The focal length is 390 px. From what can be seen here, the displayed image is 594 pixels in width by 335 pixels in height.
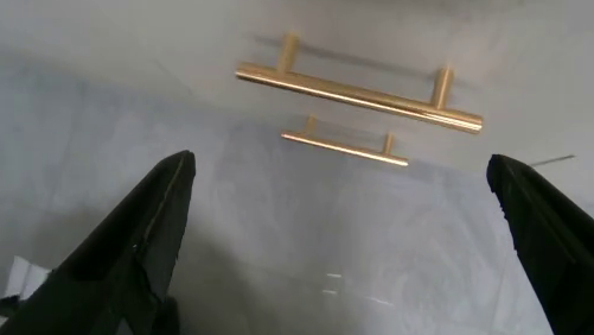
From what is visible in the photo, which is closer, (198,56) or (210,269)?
(198,56)

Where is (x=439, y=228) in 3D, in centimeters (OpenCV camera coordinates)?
(23.4, 10.1, 62.9)

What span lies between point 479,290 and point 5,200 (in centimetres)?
84.2

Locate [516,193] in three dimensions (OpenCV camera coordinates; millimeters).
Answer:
(69, 8, 118)

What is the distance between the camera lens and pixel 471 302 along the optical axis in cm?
62.3

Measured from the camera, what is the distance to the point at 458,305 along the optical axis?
0.63 metres

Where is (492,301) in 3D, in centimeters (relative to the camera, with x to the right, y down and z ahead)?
(32.1, 21.9, 61.9)

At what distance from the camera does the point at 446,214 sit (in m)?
0.63

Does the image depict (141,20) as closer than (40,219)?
Yes

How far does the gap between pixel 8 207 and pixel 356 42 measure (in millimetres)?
744

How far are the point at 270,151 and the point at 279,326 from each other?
29.7cm

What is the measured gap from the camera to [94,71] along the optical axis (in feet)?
2.01

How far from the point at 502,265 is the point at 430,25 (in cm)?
54.4

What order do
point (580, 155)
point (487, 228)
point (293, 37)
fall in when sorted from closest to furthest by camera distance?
1. point (293, 37)
2. point (580, 155)
3. point (487, 228)

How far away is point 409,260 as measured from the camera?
2.081 ft

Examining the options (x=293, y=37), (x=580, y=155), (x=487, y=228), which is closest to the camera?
(x=293, y=37)

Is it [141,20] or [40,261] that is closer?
[141,20]

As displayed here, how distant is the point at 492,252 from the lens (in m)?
0.62

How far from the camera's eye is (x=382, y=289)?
638 mm

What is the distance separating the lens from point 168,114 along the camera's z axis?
0.70 m

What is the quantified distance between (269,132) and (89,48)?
294 mm

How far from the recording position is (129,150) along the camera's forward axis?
704 mm

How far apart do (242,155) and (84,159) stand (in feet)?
0.94
